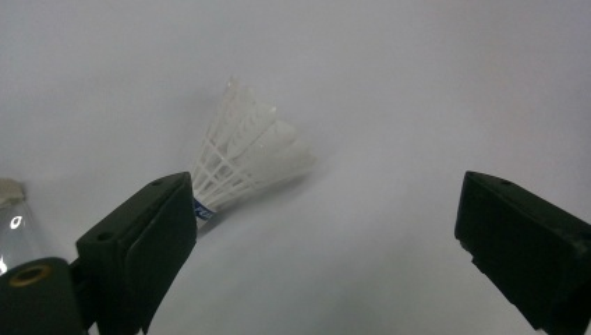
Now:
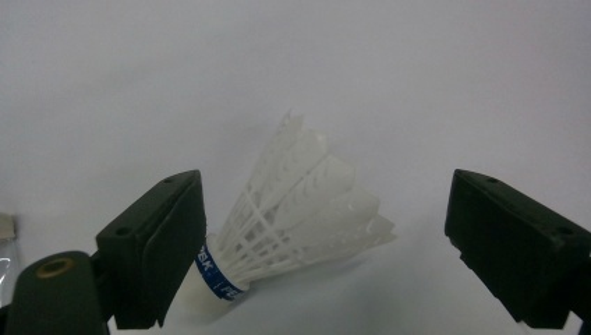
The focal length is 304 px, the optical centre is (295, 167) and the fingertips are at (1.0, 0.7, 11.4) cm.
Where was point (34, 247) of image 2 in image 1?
[42, 206]
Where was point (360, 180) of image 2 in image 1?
[298, 133]
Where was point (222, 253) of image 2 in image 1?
[198, 190]
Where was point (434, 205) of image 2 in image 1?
[358, 146]
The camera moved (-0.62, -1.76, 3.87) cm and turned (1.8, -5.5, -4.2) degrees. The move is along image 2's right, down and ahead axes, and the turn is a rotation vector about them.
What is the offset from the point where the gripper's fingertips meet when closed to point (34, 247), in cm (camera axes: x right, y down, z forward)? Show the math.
Match in image 1: (42, 206)
Lens distortion: small
Corrected for the turn = (42, 206) rotated by (-1.8, 5.5, 4.2) degrees = (85, 196)
Disparity in x = 85 - 34 = 51 px
Pixels from centre = 85 - 295 = -210 px
Depth = (focal length * move right - pixels from centre * move ahead) / disparity = (304 * (-0.62) - (-210) * 3.87) / 51 = (-188.48 - (-812.7)) / 51 = 624.22 / 51 = 12.2 cm
Right of the camera ≈ -10.6 cm
Down from the camera ≈ 3.3 cm
From the fingertips = (right, down, depth) - fingertips = (-10.6, 3.3, 12.2) - (1.0, 0.7, 11.4) = (-11.6, 2.6, 0.8) cm
Between the fingers? no
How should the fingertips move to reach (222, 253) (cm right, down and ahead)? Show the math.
Match in image 1: (198, 190)
Lens distortion: small
Corrected for the turn = (198, 190) rotated by (-1.8, 5.5, 4.2) degrees = (227, 193)
Disparity in y = 193 - 253 = -60 px
Pixels from centre = 193 - 167 = 26 px
Depth = (focal length * move down - pixels from centre * move ahead) / disparity = (304 * (-1.76) - 26 * 3.87) / (-60) = (-535.04 - 100.62) / (-60) = -635.66 / (-60) = 10.6 cm
Right of the camera = (x - centre x) * depth / focal length = (222 - 295) * 10.6 / 304 = -2.5 cm
Down from the camera = (y - centre y) * depth / focal length = (253 - 167) * 10.6 / 304 = 3.0 cm
From the fingertips = (right, down, depth) - fingertips = (-2.5, 3.0, 10.6) - (1.0, 0.7, 11.4) = (-3.5, 2.3, -0.8) cm
Between the fingers? no
